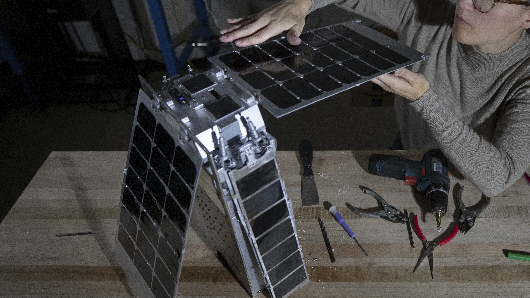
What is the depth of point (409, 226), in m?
0.966
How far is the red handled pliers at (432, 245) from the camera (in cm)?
93.1
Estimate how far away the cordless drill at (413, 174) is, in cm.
104.7
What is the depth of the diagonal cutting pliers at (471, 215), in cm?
97.9
